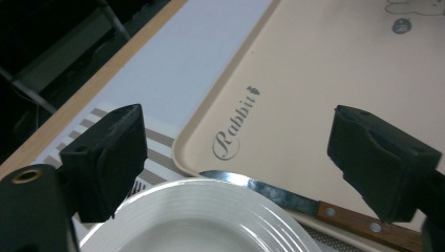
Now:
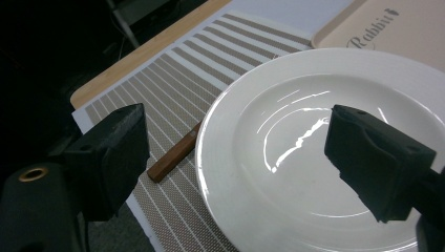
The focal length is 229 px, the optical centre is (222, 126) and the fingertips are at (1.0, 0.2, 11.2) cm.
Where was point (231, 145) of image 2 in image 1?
out of view
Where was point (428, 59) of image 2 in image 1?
[290, 158]
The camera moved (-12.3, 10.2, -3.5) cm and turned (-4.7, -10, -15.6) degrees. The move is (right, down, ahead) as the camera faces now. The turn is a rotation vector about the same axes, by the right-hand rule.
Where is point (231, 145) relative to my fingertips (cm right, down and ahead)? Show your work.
Same point in image 1: out of view, so can't triangulate
Depth: about 20.0 cm
Right of the camera = (x - centre x) * depth / focal length = (231 - 222) * 20.0 / 229 = 0.8 cm
Down from the camera = (y - centre y) * depth / focal length = (145 - 126) * 20.0 / 229 = 1.7 cm
From the fingertips = (right, down, depth) - fingertips = (0.8, 1.7, 20.0) - (1.0, 0.2, 11.2) = (-0.2, 1.5, 8.8) cm
Would closing now pinch that exact spot? no
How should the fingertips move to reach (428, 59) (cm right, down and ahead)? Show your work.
Same point in image 1: (290, 158)
Lens distortion: small
Corrected for the turn = (290, 158) rotated by (4.7, 10, 15.6) degrees = (325, 164)
Shift in y = 164 - 59 = 105 px
Pixels from centre = 164 - 126 = 38 px
Depth = (focal length * move down - pixels from centre * move ahead) / shift = (229 * 10.2 - 38 * (-3.5)) / 105 = (2335.8 - (-133)) / 105 = 2468.8 / 105 = 23.5 cm
Right of the camera: about 21.4 cm
Down from the camera: about -6.9 cm
From the fingertips = (right, down, depth) - fingertips = (21.4, -6.9, 23.5) - (1.0, 0.2, 11.2) = (20.4, -7.1, 12.3) cm
Would closing now pinch that exact spot? no
